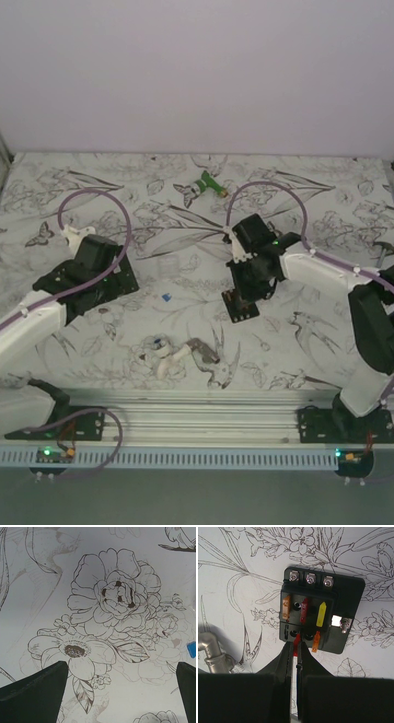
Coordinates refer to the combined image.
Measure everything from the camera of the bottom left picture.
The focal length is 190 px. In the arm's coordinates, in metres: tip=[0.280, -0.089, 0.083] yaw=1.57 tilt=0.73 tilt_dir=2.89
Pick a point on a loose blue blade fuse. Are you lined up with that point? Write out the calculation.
Loose blue blade fuse: pixel (193, 650)
Spot straight below the gripper: (104, 646)
Offset right in the image: about 0.120 m
Offset up in the image: about -0.011 m
Image right, in the arm's axes = (cos(yaw), sin(yaw)) = (cos(1.57), sin(1.57)) = (0.001, 1.000)
Image up, in the arm's axes = (-sin(yaw), cos(yaw)) = (-1.000, 0.001)
Move = offset right * image right + offset up * image up = 0.120 * (0.001, 1.000) + (-0.011) * (-1.000, 0.001) = (0.011, 0.120) m
Target = tip + move = (0.280, -0.089) + (0.011, 0.120) = (0.291, 0.031) m
Length of the move = sqrt(0.011^2 + 0.120^2) = 0.121 m
Lined up (within 0.02 m)? 0.121 >= 0.02, so no
